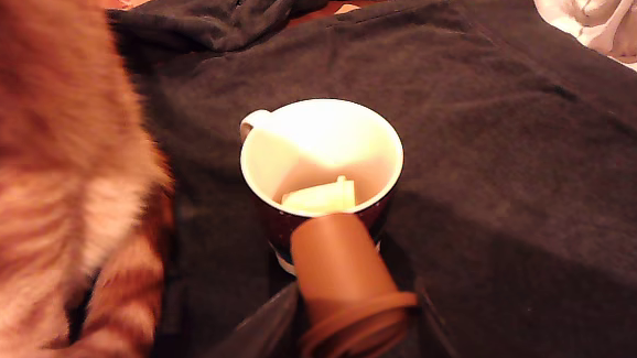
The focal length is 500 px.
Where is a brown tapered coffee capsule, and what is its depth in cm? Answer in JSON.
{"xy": [347, 286], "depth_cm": 11.8}
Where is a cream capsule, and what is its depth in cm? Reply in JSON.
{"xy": [322, 195], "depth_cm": 27.1}
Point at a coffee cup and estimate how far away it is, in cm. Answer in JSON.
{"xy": [270, 153], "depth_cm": 26.9}
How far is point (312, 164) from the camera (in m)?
0.295
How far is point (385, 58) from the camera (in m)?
0.420
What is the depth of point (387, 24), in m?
0.447
